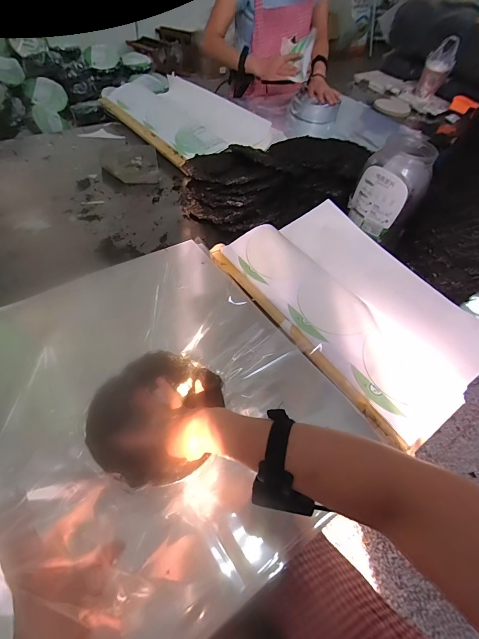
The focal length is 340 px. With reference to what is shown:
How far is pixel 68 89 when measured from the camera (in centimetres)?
147.4

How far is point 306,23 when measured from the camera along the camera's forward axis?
1194mm

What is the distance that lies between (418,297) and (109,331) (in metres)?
0.615

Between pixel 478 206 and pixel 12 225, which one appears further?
pixel 12 225

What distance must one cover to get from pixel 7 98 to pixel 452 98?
5.890ft

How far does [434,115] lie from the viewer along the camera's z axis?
139.1cm

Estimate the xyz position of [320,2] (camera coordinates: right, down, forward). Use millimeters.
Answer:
(295, -1156, 1229)

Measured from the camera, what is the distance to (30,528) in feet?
1.009

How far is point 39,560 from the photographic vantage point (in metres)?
0.298

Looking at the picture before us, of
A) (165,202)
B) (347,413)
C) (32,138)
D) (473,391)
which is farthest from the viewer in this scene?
(473,391)

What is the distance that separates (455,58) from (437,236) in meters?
1.165

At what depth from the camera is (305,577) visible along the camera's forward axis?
1.388ft

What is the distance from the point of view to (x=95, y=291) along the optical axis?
0.608 metres

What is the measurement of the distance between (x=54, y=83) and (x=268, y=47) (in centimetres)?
92.7

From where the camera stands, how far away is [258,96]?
1329mm

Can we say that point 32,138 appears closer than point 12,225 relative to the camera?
No

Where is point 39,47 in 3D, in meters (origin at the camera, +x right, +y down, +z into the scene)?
(-0.887, -1.204, 1.495)

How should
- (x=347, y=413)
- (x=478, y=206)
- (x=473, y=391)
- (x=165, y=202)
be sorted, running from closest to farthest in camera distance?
(x=347, y=413) < (x=478, y=206) < (x=165, y=202) < (x=473, y=391)

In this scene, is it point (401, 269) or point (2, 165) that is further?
point (2, 165)

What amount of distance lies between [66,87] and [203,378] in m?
1.626

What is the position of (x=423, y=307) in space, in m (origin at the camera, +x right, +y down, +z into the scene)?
(0.386, -0.025, 0.705)

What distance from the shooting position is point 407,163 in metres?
0.682

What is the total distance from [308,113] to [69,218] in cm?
95.0
